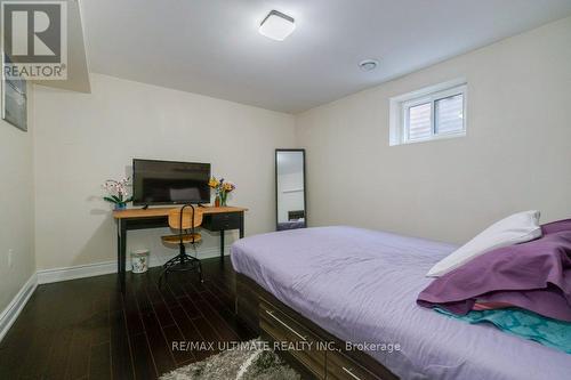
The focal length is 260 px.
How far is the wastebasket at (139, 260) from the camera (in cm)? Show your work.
Opposite edges: (139, 249), (139, 273)
Real size: about 28.9 cm
Size in pixels = 273 - 249 = 24 px
Depth = focal length * real size / size in pixels = 260 * 28.9 / 24 = 313.1 cm
